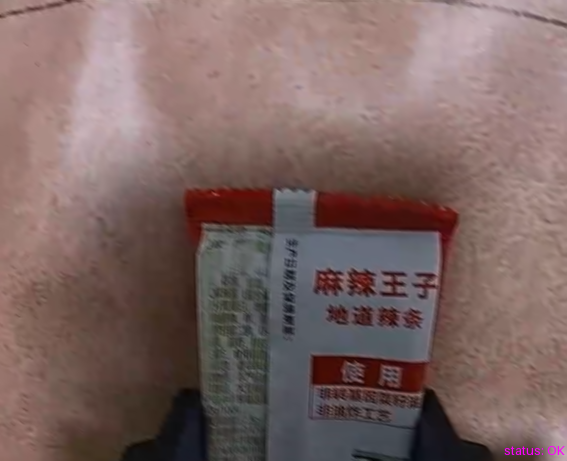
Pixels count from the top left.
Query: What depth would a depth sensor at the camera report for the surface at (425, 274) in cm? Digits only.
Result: 9.7
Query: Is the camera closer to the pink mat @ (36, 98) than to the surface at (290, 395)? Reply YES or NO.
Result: NO
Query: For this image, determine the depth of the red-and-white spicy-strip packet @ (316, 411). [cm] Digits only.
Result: 10.2
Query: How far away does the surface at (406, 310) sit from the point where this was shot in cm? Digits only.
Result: 9.8
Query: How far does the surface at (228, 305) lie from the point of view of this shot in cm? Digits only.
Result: 10.4
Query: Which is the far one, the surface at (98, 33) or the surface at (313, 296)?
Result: surface at (98, 33)
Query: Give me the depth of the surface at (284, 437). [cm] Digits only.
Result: 10.4
